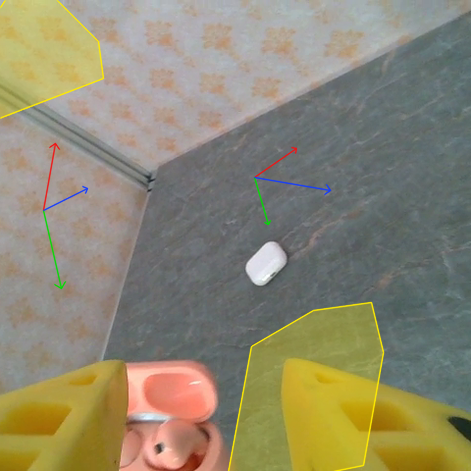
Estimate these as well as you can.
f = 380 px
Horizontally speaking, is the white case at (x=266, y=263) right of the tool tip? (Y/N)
Y
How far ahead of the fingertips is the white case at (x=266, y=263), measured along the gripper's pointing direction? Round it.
I'd say 37 cm.
